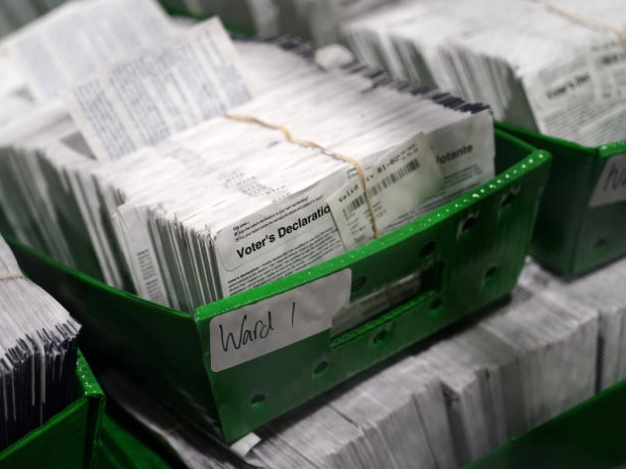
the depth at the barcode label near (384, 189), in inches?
31.8 inches, roughly.
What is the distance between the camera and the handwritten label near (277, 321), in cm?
Around 74.7 centimetres.
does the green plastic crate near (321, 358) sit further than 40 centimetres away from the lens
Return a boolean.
True
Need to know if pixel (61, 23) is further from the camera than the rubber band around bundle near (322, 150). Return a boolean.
True
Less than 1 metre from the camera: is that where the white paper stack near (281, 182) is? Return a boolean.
True
